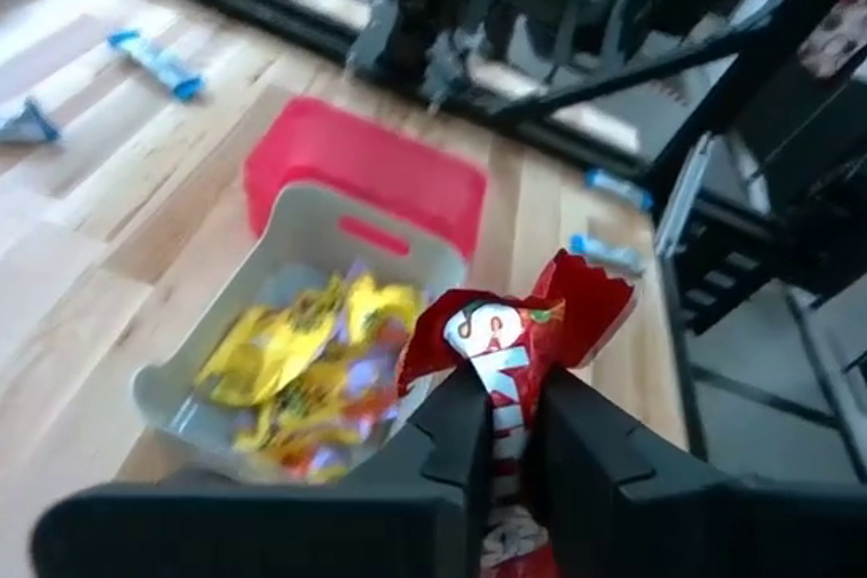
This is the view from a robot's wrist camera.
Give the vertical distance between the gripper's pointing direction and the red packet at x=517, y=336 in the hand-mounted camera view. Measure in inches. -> I'd say 0.6 in up.
